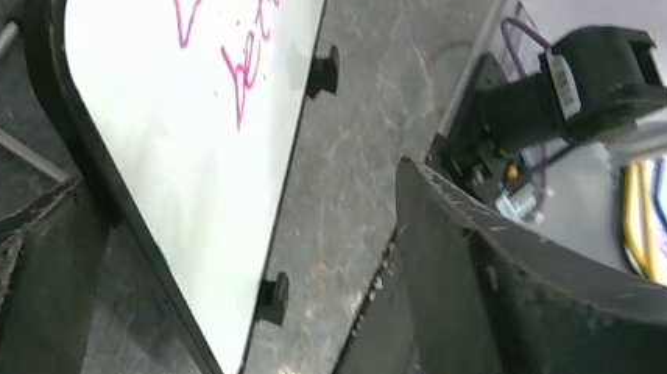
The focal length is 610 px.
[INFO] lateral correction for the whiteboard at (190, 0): Left.
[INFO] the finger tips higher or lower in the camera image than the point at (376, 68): Lower.
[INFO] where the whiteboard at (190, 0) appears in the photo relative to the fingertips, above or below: Above.
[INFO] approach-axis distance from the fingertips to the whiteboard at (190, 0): 4.6 centimeters.
